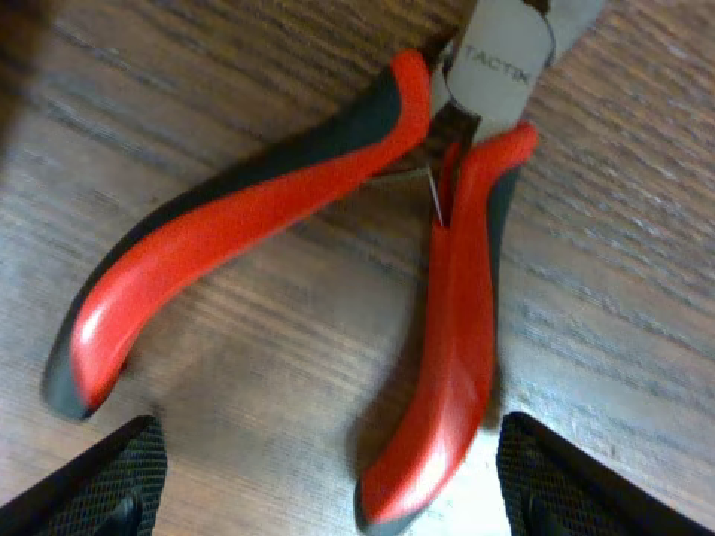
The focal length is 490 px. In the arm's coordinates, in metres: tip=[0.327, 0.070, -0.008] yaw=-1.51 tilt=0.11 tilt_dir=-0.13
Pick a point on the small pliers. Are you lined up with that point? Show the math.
Small pliers: pixel (249, 203)
Spot straight below the gripper: (331, 431)
Error right in the image: about -0.012 m
Error up in the image: about 0.049 m
Image right, in the arm's axes = (cos(yaw), sin(yaw)) = (cos(-1.51), sin(-1.51)) = (0.061, -0.998)
Image up, in the arm's axes = (-sin(yaw), cos(yaw)) = (0.998, 0.061)
Move = error right * image right + error up * image up = -0.012 * (0.061, -0.998) + 0.049 * (0.998, 0.061) = (0.048, 0.015) m
New position = tip + move = (0.327, 0.070) + (0.048, 0.015) = (0.375, 0.085) m
Distance to move = sqrt(0.048^2 + 0.015^2) = 0.050 m
Lined up (within 0.02 m)? 0.050 >= 0.02, so no
